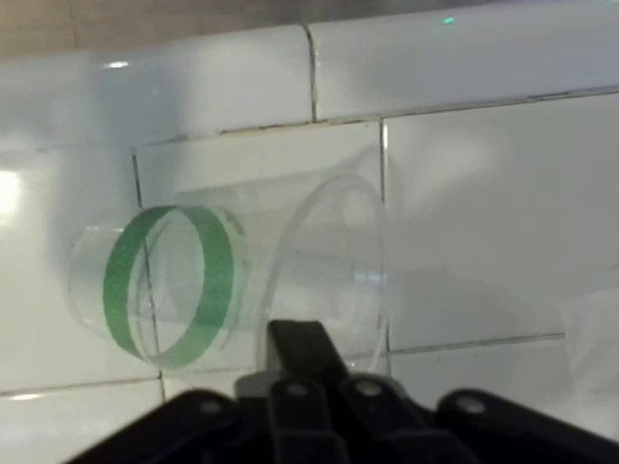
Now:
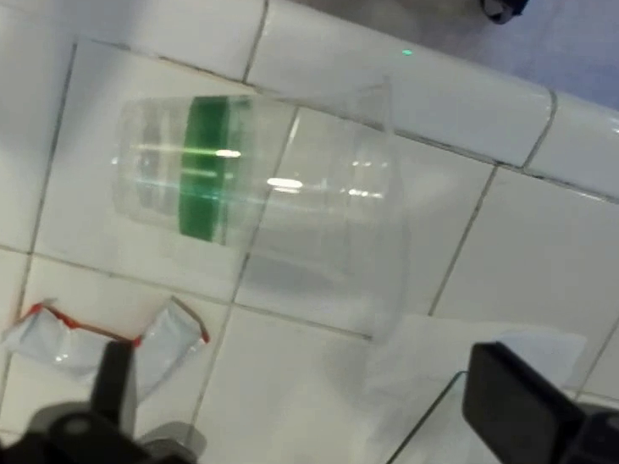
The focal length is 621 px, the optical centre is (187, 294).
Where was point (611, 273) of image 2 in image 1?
out of view
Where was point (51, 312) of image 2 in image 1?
hidden
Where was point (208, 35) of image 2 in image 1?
[260, 91]
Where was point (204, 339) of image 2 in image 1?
hidden
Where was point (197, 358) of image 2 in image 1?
hidden
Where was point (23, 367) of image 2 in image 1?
out of view
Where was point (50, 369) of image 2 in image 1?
out of view
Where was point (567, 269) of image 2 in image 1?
out of view
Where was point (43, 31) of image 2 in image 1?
[99, 157]
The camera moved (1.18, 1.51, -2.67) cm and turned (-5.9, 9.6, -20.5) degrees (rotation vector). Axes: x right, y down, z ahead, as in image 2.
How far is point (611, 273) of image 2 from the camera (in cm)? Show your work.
In image 1: out of view, so can't triangulate
Depth ≈ 35.2 cm
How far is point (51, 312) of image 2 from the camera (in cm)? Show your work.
In image 1: hidden, so can't triangulate
Depth ≈ 33.4 cm
